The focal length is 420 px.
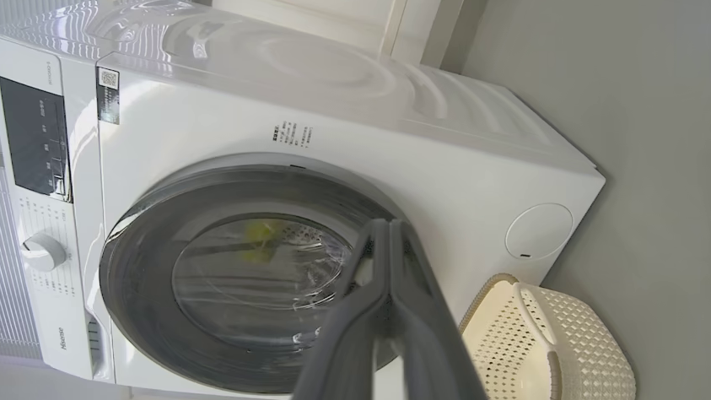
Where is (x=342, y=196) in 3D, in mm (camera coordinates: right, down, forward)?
(-15, -5, 486)

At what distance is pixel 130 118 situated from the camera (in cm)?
46.8

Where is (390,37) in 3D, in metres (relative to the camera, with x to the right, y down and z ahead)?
(0.096, -0.445, 1.105)

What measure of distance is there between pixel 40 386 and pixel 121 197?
1.879 m

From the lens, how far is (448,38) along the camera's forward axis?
1076mm

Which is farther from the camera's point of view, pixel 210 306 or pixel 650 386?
pixel 210 306

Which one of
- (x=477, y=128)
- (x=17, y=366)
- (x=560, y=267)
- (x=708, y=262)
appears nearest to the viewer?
(x=708, y=262)

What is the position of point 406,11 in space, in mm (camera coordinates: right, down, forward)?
(142, -532, 1128)

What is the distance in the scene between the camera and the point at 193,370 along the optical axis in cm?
67.8

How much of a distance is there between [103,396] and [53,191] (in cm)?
172.8

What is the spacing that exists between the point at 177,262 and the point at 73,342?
0.838 feet

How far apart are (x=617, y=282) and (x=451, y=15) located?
0.825 m

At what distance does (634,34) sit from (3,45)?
79.9 cm

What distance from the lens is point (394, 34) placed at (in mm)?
1107

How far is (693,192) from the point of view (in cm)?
45.0

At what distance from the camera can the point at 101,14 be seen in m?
0.546

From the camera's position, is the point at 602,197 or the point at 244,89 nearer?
the point at 244,89

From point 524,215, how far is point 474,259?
9.7 cm

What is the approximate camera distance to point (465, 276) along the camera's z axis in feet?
2.060

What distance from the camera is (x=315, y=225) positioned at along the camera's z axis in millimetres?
557

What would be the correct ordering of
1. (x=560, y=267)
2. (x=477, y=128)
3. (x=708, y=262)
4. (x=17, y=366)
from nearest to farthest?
1. (x=708, y=262)
2. (x=477, y=128)
3. (x=560, y=267)
4. (x=17, y=366)

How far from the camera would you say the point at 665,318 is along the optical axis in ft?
1.539

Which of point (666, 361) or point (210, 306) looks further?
point (210, 306)
